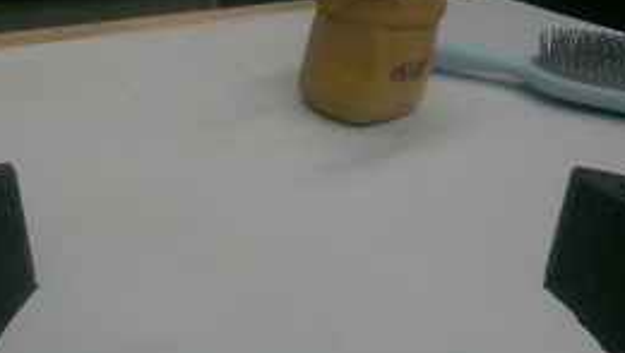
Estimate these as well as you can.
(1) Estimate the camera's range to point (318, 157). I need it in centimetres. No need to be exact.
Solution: 28 centimetres.
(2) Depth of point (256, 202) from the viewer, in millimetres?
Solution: 240 millimetres.
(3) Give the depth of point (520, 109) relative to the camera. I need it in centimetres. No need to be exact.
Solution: 38 centimetres.
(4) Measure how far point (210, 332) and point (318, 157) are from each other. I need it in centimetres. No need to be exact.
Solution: 14 centimetres.
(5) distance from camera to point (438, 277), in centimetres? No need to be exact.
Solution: 21 centimetres.
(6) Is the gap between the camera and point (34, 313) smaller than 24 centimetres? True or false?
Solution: True.
